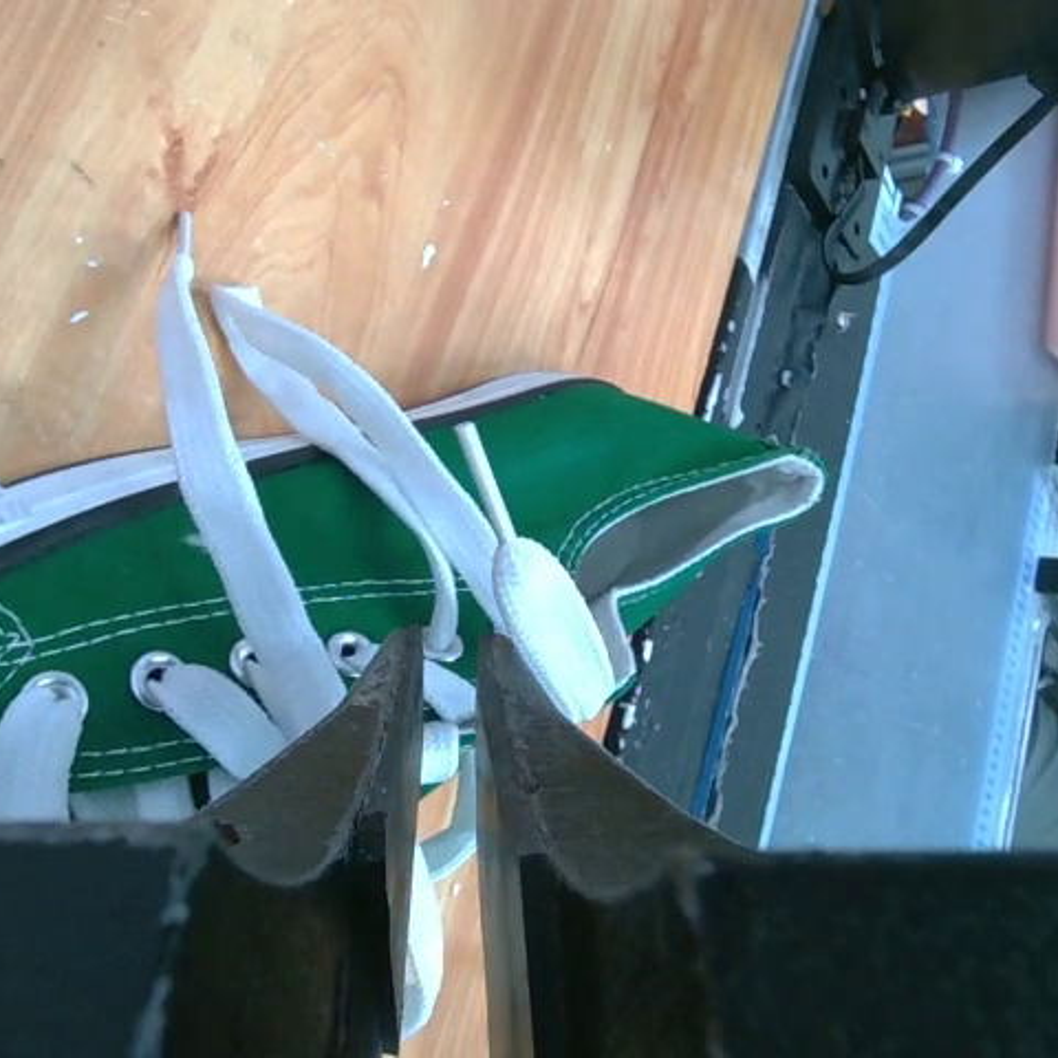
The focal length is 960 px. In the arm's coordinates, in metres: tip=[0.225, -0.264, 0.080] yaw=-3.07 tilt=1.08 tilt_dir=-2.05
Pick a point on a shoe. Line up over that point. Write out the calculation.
Shoe: at (60, 651)
Spot straight below the gripper: (323, 628)
Error right in the picture ~ -0.045 m
Error up in the picture ~ -0.001 m
Picture right, in the arm's axes = (cos(yaw), sin(yaw)) = (cos(-3.07), sin(-3.07)) = (-0.997, -0.072)
Picture up, in the arm's axes = (-sin(yaw), cos(yaw)) = (0.072, -0.997)
Move = error right * picture right + error up * picture up = -0.045 * (-0.997, -0.072) + (-0.001) * (0.072, -0.997) = (0.045, 0.004) m
New position = tip + move = (0.225, -0.264) + (0.045, 0.004) = (0.270, -0.260) m
Distance to move = sqrt(0.045**2 + 0.004**2) = 0.045 m
Already lined up (within 0.02 m)? 0.045 >= 0.02, so no
